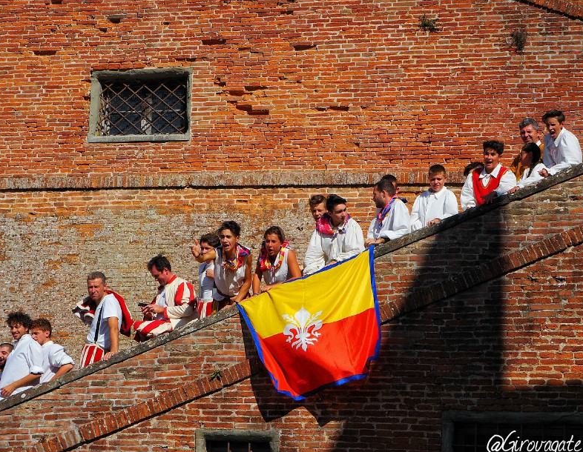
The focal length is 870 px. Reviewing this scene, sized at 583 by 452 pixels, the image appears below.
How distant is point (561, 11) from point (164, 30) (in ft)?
20.2

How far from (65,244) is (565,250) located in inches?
297

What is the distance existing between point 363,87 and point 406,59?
0.78 meters

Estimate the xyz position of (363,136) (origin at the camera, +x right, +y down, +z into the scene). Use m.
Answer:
(1.09, -1.36, 13.21)

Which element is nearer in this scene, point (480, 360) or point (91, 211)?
point (480, 360)

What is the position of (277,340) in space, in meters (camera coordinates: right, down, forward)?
(-0.15, 1.25, 9.49)

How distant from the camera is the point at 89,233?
13323 millimetres

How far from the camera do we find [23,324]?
10579 mm

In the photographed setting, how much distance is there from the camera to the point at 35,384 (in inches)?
402

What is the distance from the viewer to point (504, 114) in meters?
12.9

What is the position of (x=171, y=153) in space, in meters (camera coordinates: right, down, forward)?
(-1.87, -1.14, 13.55)

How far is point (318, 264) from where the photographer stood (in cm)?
1002

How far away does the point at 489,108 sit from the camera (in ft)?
42.6

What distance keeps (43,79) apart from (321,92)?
4.52m

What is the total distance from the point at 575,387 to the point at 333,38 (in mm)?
6883

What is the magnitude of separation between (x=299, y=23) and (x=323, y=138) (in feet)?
6.29

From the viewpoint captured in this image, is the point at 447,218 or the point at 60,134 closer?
the point at 447,218

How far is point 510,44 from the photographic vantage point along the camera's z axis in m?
13.1

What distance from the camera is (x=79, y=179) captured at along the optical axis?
13.6 metres

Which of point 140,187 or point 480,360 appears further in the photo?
point 140,187

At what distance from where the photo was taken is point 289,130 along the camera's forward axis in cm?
1339
